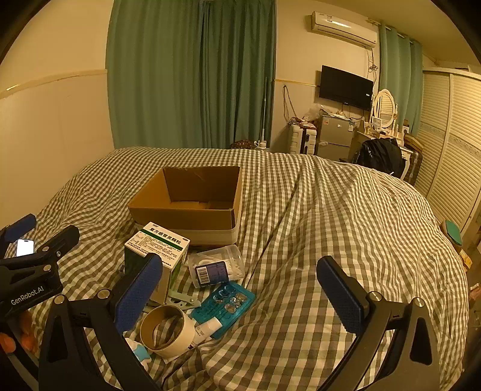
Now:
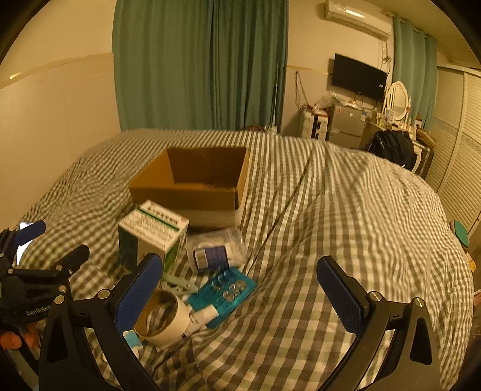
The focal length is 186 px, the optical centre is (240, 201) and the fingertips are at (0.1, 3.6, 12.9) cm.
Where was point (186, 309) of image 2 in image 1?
[191, 322]
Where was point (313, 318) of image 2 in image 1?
[310, 322]
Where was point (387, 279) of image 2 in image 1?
[377, 283]
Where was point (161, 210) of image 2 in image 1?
[163, 231]
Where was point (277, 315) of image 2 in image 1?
[277, 322]
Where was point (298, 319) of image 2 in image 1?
[296, 323]
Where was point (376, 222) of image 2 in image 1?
[364, 232]
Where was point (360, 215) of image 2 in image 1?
[349, 227]
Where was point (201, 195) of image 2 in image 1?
[199, 215]
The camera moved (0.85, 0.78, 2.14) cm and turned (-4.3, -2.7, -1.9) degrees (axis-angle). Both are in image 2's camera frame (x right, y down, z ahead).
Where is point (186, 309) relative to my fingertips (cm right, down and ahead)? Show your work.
In image 1: (191, 322)
Lens distortion: too large to triangulate
Estimated depth: about 22.3 cm
Right of the camera: about -7.6 cm
Down from the camera: about 15.3 cm
Offset = (right, down, depth) - fingertips = (-7.6, 15.3, 22.3) - (0.1, 3.6, 12.9) = (-7.7, 11.7, 9.4) cm
If I closed now, would that point be between the fingertips? no
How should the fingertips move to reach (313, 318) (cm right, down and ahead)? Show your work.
In image 1: (310, 322)
Lens distortion: too large to triangulate
Estimated depth: about 13.4 cm
Right of the camera: about 6.6 cm
Down from the camera: about 10.6 cm
Offset = (right, down, depth) - fingertips = (6.6, 10.6, 13.4) - (0.1, 3.6, 12.9) = (6.5, 7.0, 0.5) cm
If I closed now, would that point be between the fingertips? no
